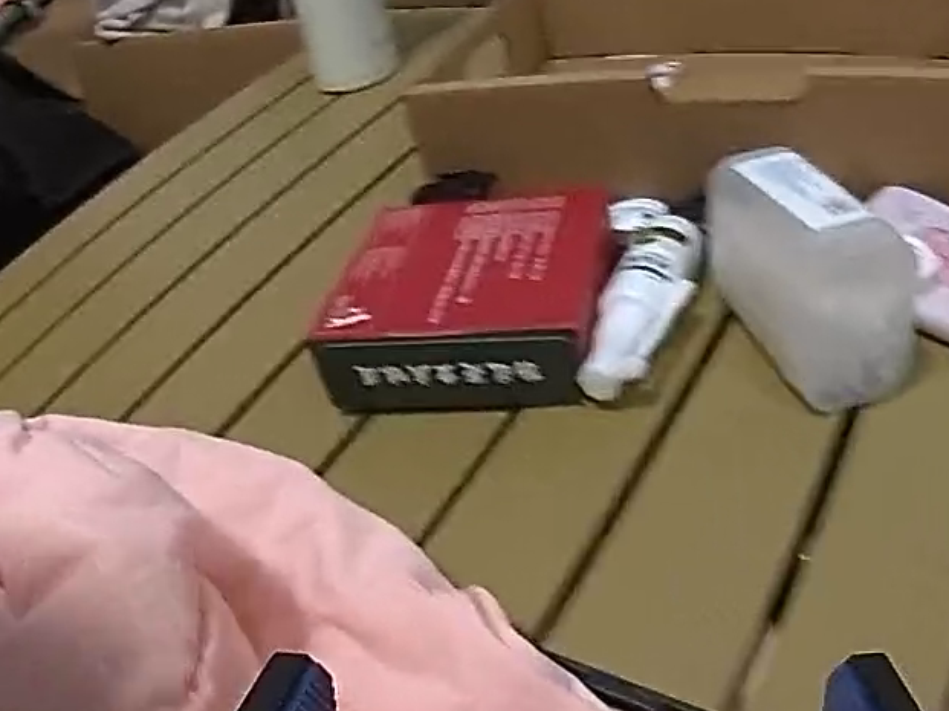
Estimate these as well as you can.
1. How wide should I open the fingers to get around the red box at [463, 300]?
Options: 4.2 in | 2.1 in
4.2 in
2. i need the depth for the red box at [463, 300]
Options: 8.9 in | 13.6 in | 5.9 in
13.6 in
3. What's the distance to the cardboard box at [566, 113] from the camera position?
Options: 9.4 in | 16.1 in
16.1 in
